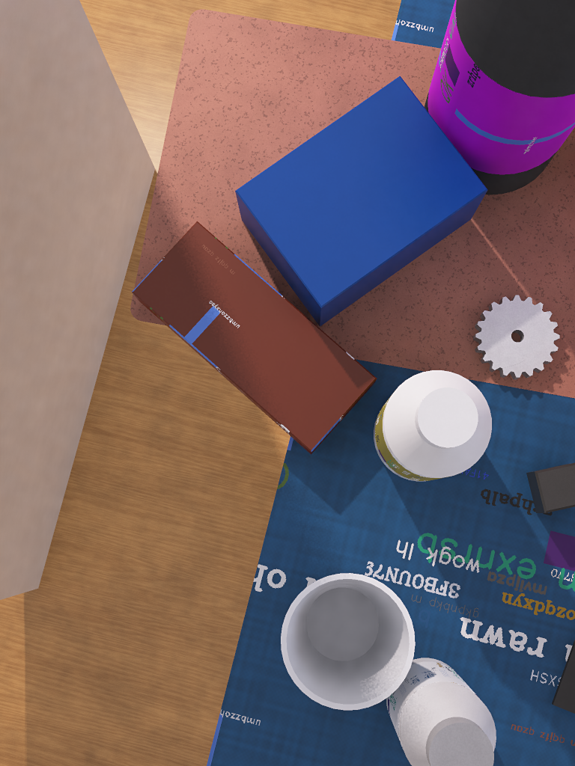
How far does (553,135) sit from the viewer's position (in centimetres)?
55.2

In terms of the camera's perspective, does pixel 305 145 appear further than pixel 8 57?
No

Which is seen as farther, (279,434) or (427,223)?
(279,434)

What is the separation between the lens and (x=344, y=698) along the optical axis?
1.777 feet

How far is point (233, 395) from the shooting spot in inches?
54.06

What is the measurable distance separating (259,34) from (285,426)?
0.260 metres

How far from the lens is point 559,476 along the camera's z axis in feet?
1.970

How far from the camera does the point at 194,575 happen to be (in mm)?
1345

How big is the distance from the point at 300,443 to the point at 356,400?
42mm

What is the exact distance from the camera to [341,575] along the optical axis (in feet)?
1.771

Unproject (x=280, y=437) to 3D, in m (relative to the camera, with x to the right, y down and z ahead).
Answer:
(-0.010, 0.074, 1.365)

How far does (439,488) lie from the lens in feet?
2.053

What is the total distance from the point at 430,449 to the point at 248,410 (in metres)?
0.857

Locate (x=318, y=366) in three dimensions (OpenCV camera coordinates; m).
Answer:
(0.019, -0.010, 0.607)

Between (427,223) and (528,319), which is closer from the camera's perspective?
(427,223)

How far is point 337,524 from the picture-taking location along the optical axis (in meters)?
0.624

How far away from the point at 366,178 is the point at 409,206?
0.096ft
